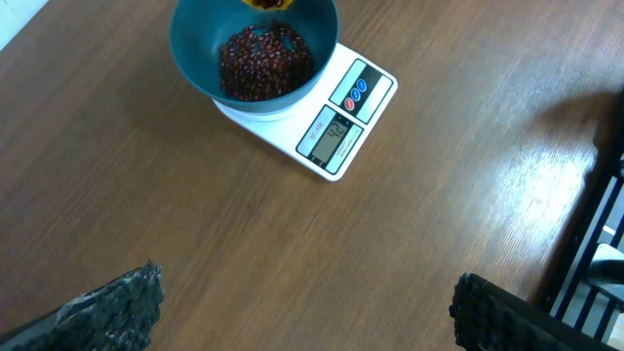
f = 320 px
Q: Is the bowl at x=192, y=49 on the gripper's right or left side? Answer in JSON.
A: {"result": "left"}
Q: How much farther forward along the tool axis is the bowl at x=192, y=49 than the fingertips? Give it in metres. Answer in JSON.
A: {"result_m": 0.293}
